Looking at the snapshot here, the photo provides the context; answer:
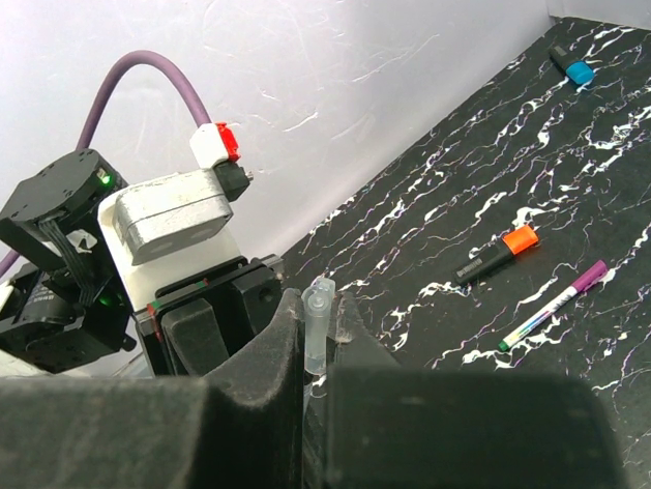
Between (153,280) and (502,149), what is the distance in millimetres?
560

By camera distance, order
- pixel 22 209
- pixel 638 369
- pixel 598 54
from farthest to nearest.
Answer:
1. pixel 598 54
2. pixel 638 369
3. pixel 22 209

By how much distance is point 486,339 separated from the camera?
1.585 ft

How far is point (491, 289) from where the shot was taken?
20.28 inches

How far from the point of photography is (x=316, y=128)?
69.6 cm

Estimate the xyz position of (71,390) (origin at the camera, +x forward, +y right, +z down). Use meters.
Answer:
(0.034, -0.019, 0.011)

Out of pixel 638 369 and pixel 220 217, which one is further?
pixel 638 369

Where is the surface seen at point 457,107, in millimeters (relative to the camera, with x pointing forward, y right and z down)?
(744, 223, -230)

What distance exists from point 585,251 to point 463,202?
0.18 meters

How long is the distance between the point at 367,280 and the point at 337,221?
0.468 ft

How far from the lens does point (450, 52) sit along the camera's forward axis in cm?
72.8

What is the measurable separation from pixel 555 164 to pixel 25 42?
2.119 feet

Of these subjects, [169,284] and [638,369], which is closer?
[169,284]

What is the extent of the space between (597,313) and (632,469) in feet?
0.48

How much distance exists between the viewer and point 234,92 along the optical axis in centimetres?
62.2

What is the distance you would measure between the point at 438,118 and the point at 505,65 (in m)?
0.15

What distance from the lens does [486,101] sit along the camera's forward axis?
0.72 metres

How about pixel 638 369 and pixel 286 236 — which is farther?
pixel 286 236

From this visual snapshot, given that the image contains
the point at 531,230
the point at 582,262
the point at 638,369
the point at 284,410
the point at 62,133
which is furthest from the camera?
the point at 62,133

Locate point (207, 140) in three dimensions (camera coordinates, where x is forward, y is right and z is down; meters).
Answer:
(0.211, -0.054, -0.048)

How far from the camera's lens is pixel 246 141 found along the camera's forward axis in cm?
66.3

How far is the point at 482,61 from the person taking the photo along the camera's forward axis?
29.48 inches

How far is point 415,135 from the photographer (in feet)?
2.46
